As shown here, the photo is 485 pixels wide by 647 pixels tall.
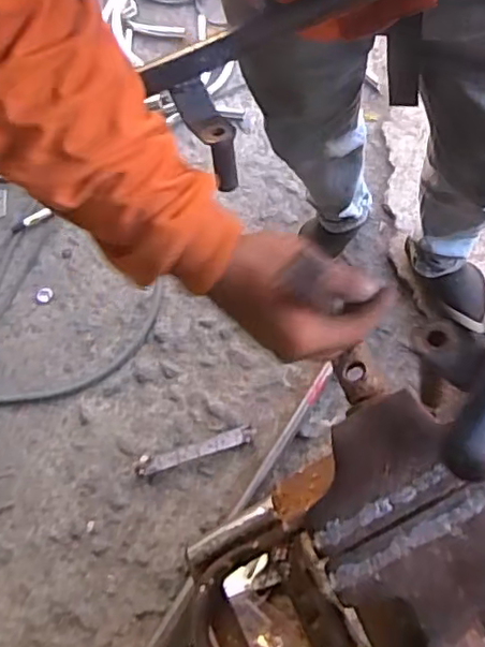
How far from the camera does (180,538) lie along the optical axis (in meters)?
1.095

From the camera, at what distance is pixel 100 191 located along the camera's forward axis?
0.373 metres

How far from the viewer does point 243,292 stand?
1.273 feet

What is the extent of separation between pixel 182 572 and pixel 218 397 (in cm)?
26.2

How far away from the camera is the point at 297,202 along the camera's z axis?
3.818 feet

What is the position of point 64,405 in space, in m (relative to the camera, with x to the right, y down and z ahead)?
(-0.295, 0.126, 1.155)

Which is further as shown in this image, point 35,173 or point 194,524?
point 194,524

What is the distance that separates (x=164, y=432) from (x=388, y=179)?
598 millimetres

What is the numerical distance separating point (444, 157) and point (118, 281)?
691mm

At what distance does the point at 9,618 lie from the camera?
108.7 centimetres

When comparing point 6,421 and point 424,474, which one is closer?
point 424,474

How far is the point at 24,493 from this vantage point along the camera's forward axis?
113.2cm

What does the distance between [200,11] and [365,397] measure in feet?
3.332

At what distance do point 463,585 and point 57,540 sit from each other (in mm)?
824

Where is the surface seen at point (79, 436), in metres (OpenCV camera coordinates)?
(-0.265, 0.175, 1.143)

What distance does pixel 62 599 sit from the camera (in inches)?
42.65

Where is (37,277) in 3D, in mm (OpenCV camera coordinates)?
(-369, -93, 1194)

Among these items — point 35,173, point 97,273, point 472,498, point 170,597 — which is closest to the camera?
point 35,173

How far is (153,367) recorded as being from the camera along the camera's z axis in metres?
1.157

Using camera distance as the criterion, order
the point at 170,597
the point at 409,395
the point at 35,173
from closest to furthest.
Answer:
the point at 35,173
the point at 409,395
the point at 170,597

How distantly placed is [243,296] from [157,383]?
0.787 m

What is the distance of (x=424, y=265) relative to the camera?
1.005 m

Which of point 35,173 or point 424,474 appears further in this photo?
point 424,474
